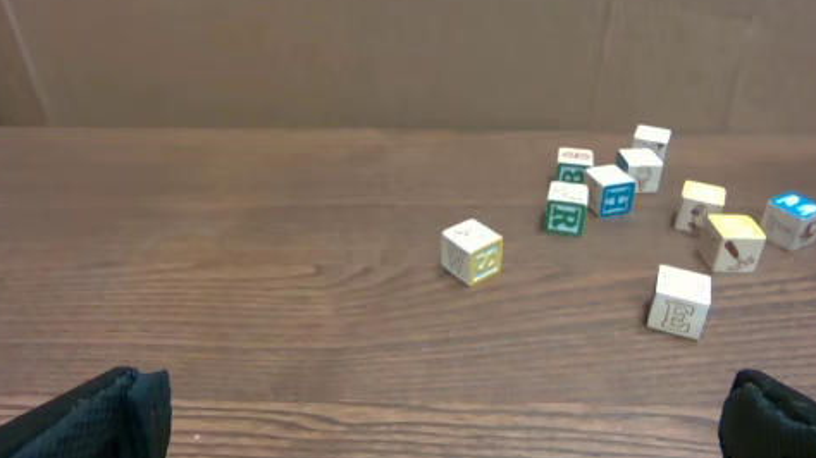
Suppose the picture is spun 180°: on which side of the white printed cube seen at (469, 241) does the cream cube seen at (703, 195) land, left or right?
left
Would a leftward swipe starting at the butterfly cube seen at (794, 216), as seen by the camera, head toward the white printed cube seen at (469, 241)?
yes
